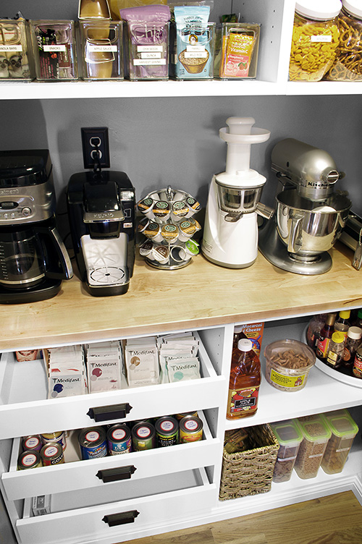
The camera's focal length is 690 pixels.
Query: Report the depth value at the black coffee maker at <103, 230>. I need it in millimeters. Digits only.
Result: 1704
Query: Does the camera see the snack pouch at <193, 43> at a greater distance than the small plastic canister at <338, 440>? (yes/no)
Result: No
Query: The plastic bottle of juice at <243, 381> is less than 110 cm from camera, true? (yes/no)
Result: No
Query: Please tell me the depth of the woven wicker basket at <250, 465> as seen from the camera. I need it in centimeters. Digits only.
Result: 201.0
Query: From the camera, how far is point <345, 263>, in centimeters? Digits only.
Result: 197.9
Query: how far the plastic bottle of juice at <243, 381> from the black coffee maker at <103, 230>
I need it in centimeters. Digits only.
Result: 58.0
